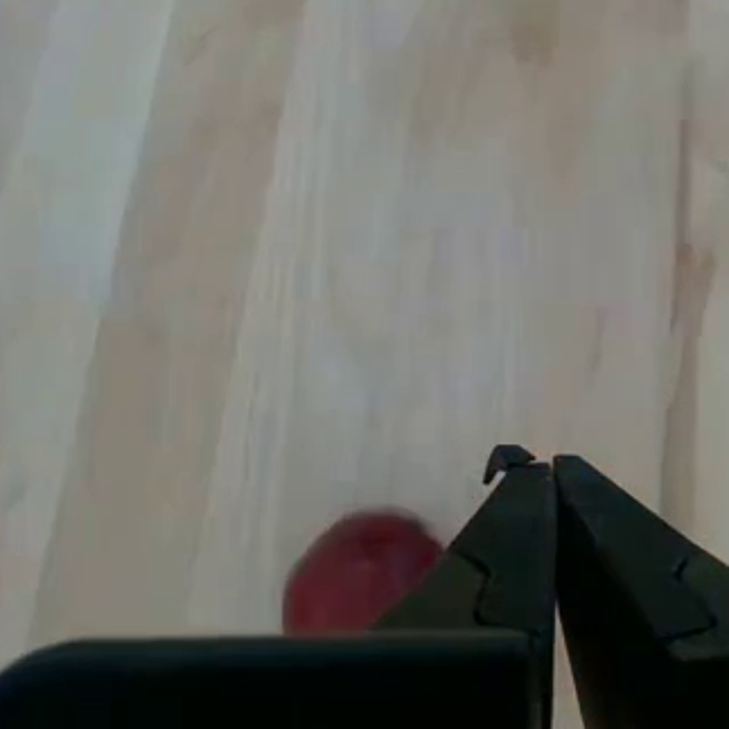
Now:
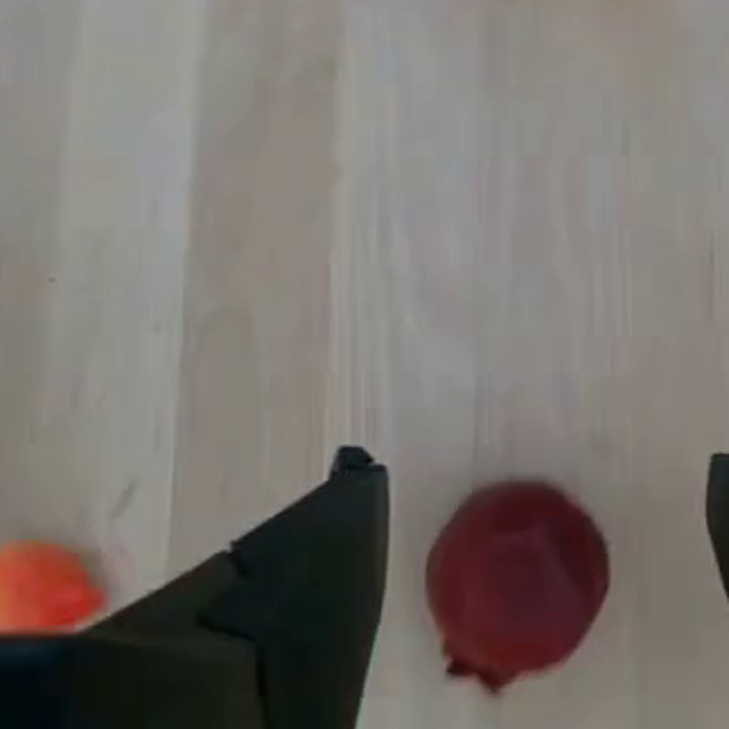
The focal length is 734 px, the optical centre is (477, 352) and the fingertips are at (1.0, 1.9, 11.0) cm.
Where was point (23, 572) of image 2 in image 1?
out of view
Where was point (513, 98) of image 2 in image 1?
[438, 164]
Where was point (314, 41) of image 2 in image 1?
[263, 90]
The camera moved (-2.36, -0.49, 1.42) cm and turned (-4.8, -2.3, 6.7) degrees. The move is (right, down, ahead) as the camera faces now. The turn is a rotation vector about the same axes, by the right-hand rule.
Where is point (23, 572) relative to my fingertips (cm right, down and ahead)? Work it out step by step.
Match in image 1: out of view, so can't triangulate
Depth by eye: about 20.1 cm
Right of the camera: about -12.6 cm
Down from the camera: about 6.1 cm
From the fingertips = (right, down, depth) - fingertips = (-12.6, 6.1, 20.1) - (1.0, 1.9, 11.0) = (-13.6, 4.2, 9.1) cm
Between the fingers? no
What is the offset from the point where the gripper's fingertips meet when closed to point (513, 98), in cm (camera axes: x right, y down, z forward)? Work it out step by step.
Match in image 1: (438, 164)
Lens distortion: small
Without the rotation = (438, 164) rotated by (4.8, 2.3, -6.7) degrees = (441, 102)
Disparity in x = 441 - 513 = -72 px
Pixels from centre = 441 - 477 = -36 px
Depth = (focal length * move right - pixels from centre * move ahead) / disparity = (734 * (-2.36) - (-36) * 1.42) / (-72) = (-1732.24 - (-51.12)) / (-72) = -1681.12 / (-72) = 23.3 cm
Right of the camera = (x - centre x) * depth / focal length = (513 - 477) * 23.3 / 734 = 1.1 cm
Down from the camera = (y - centre y) * depth / focal length = (98 - 352) * 23.3 / 734 = -8.1 cm
From the fingertips = (right, down, depth) - fingertips = (1.1, -8.1, 23.3) - (1.0, 1.9, 11.0) = (0.1, -10.0, 12.3) cm
Between the fingers? no
